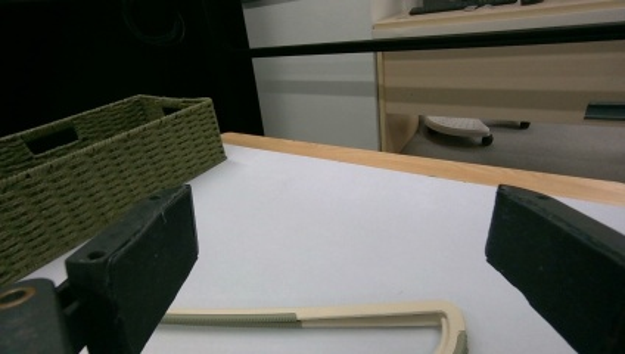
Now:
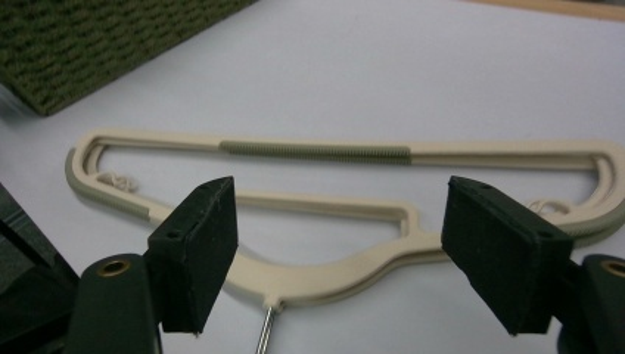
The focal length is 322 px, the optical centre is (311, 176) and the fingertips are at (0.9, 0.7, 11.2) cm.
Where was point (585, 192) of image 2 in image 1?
[431, 349]
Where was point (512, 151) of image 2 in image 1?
[378, 312]
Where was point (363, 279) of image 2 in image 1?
out of view
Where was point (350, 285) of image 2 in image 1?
out of view
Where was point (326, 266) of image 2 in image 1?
out of view
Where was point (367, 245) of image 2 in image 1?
out of view
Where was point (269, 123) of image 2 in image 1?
[194, 289]
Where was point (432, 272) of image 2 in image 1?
out of view
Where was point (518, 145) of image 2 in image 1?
[384, 305]
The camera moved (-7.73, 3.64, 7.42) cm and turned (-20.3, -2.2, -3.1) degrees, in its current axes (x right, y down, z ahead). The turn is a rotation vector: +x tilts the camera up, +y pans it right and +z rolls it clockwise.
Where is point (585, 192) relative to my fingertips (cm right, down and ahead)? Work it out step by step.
In image 1: (431, 349)
Lens distortion: small
With the camera's turn undone = (431, 349) rotated by (20.3, 2.2, 3.1) degrees = (425, 228)
Parallax in x = 425 − 585 = -160 px
Pixels from centre = 425 − 311 = 114 px
Depth = (focal length × move right − pixels from centre × move ahead) ÷ parallax = (322 × (-7.73) − 114 × 7.42) ÷ (-160) = (-2489.06 − 845.88) ÷ (-160) = -3334.94 ÷ (-160) = 20.8 cm
Right of the camera ≈ 17.9 cm
Down from the camera ≈ 1.0 cm
From the fingertips = (right, down, depth) − fingertips = (17.9, 1.0, 20.8) − (0.9, 0.7, 11.2) = (17.0, 0.3, 9.6) cm
Between the fingers? no
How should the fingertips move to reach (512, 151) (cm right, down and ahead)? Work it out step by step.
In image 1: (378, 312)
Lens distortion: small
With the camera's turn undone = (378, 312) rotated by (20.3, 2.2, 3.1) degrees = (381, 195)
Parallax in x = 381 − 512 = -131 px
Pixels from centre = 381 − 311 = 70 px
Depth = (focal length × move right − pixels from centre × move ahead) ÷ parallax = (322 × (-7.73) − 70 × 7.42) ÷ (-131) = (-2489.06 − 519.4) ÷ (-131) = -3008.46 ÷ (-131) = 23.0 cm
Right of the camera = (x − centre x) × depth ÷ focal length = (512 − 311) × 23.0 ÷ 322 = 14.4 cm
Down from the camera = (y − centre y) × depth ÷ focal length = (151 − 176) × 23.0 ÷ 322 = -1.8 cm
From the fingertips = (right, down, depth) − fingertips = (14.4, -1.8, 23.0) − (0.9, 0.7, 11.2) = (13.5, -2.5, 11.8) cm
Between the fingers? no
